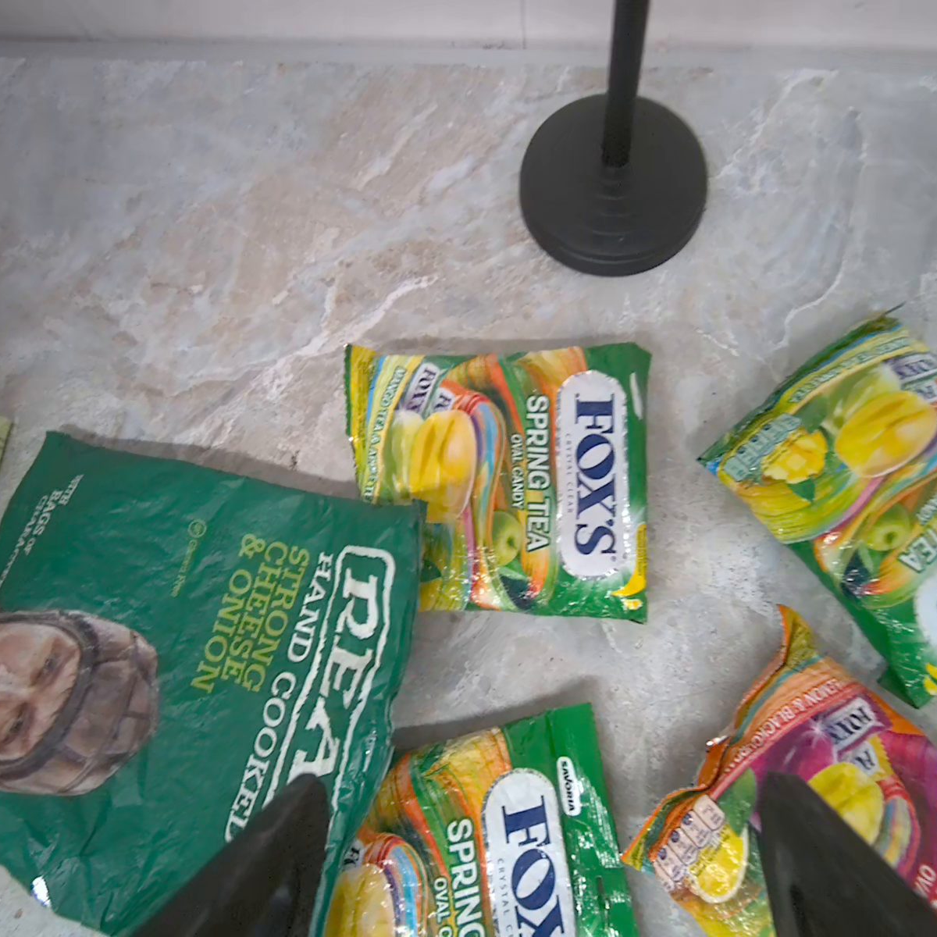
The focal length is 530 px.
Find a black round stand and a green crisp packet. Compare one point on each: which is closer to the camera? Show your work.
Black round stand: pixel (614, 187), depth ≈ 31.0 cm
Green crisp packet: pixel (158, 648), depth ≈ 25.6 cm
Comparison: 25.6 < 31.0
Answer: green crisp packet
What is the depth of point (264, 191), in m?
0.341
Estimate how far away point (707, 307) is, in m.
0.311
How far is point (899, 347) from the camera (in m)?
0.268
